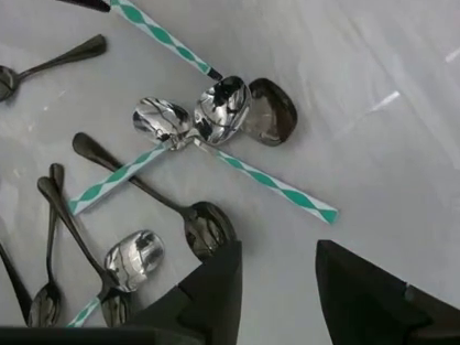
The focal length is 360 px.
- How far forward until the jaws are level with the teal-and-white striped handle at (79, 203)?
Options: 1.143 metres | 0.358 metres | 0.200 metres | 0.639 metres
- 0.200 metres
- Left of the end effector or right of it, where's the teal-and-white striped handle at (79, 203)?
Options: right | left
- left
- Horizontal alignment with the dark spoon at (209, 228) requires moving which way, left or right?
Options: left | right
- left
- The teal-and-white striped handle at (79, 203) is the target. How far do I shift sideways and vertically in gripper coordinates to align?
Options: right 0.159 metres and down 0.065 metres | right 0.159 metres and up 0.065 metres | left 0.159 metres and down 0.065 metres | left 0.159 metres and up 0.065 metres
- left 0.159 metres and down 0.065 metres
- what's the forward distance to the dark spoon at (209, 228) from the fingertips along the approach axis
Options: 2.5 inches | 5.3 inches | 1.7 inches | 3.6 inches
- 5.3 inches
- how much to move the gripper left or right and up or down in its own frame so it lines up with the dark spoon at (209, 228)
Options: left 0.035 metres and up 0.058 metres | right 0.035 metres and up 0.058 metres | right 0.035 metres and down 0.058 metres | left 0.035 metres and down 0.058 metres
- left 0.035 metres and down 0.058 metres
